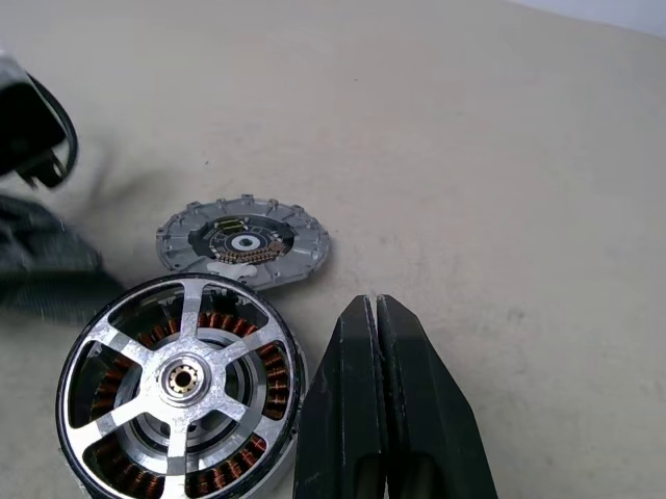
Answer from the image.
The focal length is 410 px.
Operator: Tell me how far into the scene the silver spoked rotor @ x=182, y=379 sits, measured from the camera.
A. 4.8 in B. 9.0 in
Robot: A
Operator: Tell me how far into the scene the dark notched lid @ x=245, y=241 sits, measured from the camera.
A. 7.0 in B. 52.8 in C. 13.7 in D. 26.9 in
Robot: A
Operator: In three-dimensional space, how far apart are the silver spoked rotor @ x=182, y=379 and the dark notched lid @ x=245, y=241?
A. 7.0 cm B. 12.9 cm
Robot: A
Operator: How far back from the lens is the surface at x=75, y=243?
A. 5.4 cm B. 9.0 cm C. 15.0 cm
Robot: C
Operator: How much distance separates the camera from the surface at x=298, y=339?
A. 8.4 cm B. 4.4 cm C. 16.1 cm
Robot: C
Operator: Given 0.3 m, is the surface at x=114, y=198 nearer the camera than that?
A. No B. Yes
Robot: B
